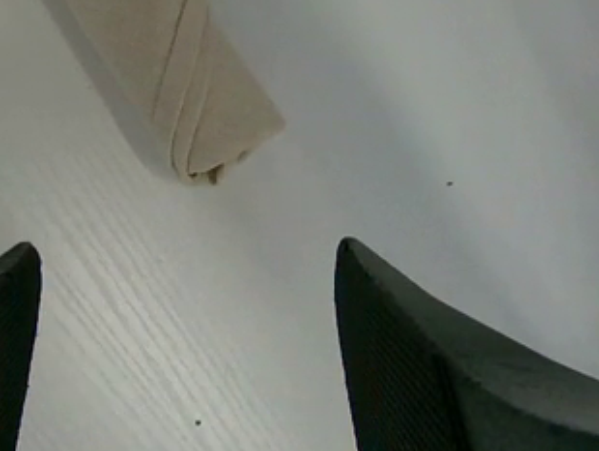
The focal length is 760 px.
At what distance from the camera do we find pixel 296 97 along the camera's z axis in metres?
0.343

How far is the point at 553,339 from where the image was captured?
41.8 centimetres

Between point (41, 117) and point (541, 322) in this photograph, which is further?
point (541, 322)

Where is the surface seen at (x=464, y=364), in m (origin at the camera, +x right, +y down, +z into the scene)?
(0.019, 0.016, 0.092)

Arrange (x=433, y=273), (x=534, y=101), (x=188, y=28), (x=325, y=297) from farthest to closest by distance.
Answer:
(x=534, y=101) > (x=433, y=273) > (x=325, y=297) > (x=188, y=28)

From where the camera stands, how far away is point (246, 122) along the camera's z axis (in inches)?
11.47

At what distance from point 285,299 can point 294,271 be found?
0.013 m

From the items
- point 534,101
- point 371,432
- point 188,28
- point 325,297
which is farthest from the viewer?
point 534,101

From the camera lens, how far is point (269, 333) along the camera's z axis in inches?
13.28

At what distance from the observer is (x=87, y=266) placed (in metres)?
0.297

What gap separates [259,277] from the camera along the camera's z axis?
33.5 centimetres

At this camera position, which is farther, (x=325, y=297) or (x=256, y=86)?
(x=325, y=297)

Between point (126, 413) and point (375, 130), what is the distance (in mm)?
170

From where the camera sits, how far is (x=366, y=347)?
0.126 metres

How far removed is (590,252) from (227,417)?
22.3 centimetres

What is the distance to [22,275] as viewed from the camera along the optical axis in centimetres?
12.8

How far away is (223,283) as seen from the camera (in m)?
0.326

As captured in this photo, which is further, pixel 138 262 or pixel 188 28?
pixel 138 262

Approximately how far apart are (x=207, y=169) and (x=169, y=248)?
0.041 metres

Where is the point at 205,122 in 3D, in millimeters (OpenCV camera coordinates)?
(-36, -39, 286)

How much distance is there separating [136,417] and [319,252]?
10.8 centimetres

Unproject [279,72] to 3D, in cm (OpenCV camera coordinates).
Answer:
(-0.9, -6.9, 33.9)

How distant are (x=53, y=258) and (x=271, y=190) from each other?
0.329ft
